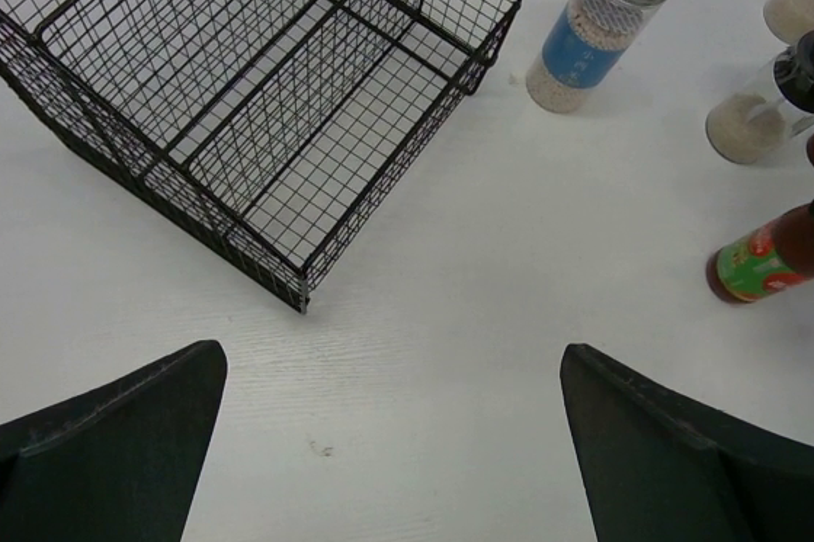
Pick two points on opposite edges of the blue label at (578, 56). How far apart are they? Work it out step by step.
True size ≈ 5.4 cm
Edge pixels: (548, 36), (604, 75)
Size in pixels = √((604 − 548)² + (75 − 36)²) = 68 px
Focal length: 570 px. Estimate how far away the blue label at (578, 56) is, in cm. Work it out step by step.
Distance = focal length × true size ÷ size in pixels = 570 × 5.4 ÷ 68 = 45.3 cm
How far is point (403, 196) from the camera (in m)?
0.463
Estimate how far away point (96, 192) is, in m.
0.424
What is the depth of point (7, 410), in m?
0.376
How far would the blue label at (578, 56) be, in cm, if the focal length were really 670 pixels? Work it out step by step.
Distance = focal length × true size ÷ size in pixels = 670 × 5.4 ÷ 68 = 53.2 cm
